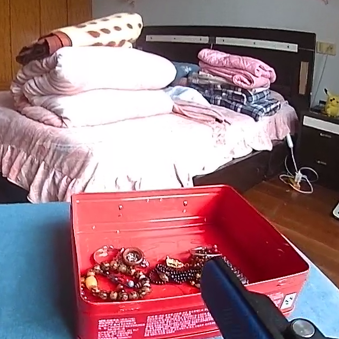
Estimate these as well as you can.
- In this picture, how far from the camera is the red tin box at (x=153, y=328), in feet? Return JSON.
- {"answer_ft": 0.9}
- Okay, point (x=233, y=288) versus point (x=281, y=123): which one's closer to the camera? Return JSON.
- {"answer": "point (x=233, y=288)"}
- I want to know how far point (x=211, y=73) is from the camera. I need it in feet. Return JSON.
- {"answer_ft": 6.6}
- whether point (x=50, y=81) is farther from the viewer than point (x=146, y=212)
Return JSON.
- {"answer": true}
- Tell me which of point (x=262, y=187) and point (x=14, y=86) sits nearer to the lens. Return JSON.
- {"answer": "point (x=14, y=86)"}
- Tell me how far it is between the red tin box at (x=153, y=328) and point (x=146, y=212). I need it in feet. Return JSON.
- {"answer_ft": 0.8}
